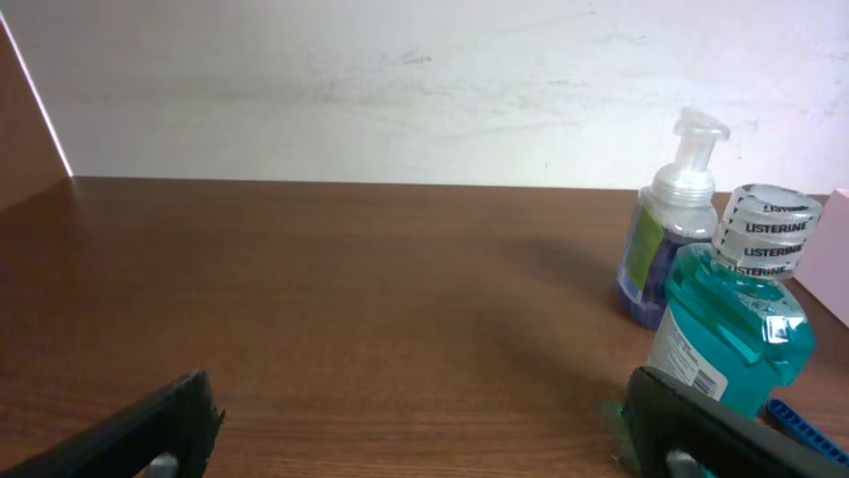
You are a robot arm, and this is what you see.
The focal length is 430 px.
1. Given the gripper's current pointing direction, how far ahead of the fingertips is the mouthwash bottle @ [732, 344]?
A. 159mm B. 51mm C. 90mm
C.
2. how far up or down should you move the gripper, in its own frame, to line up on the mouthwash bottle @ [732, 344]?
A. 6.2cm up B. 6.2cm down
B.
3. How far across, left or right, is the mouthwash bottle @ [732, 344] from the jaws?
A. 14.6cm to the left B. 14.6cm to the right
B.
